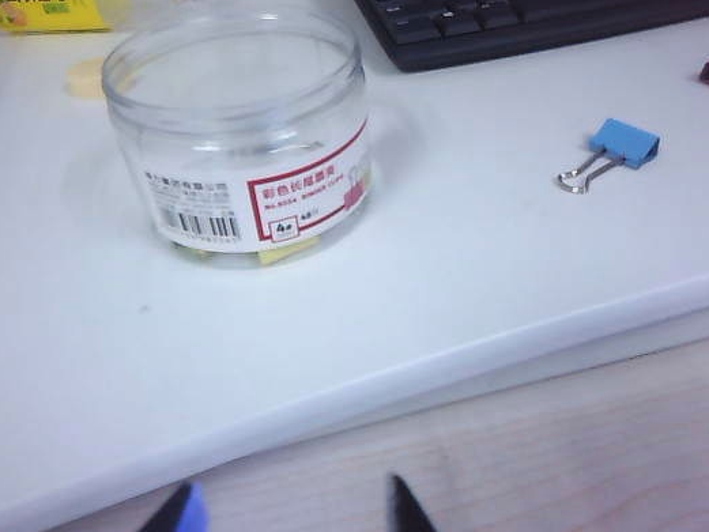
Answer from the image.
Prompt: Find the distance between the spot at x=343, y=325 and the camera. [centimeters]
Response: 21.6 cm.

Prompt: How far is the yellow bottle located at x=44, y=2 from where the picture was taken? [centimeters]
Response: 41.9 cm.

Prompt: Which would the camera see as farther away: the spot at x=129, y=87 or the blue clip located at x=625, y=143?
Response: The blue clip located at x=625, y=143.

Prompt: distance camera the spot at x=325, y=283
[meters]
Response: 0.233 m.

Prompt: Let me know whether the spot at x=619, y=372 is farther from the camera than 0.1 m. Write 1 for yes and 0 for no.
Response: 1

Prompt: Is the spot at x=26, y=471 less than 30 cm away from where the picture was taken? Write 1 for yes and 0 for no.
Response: 1

